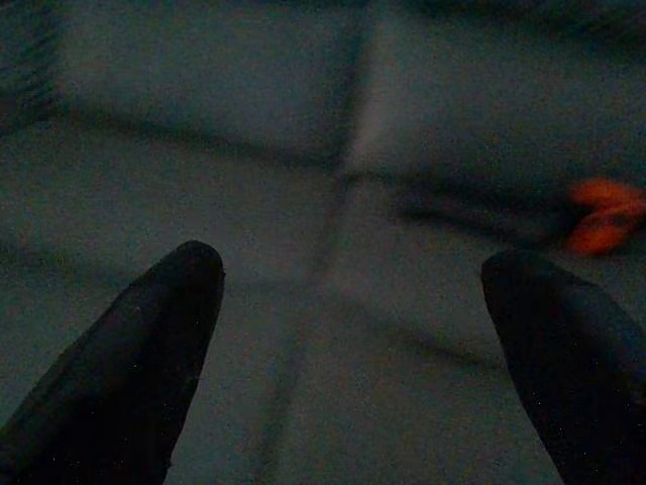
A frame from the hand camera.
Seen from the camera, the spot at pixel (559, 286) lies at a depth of 7.5 cm.
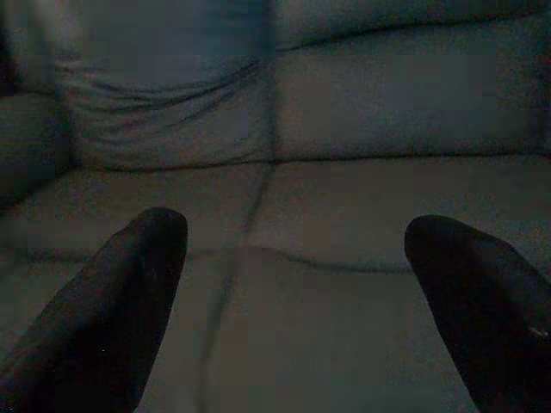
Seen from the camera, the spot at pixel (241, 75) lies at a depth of 77.6 cm.
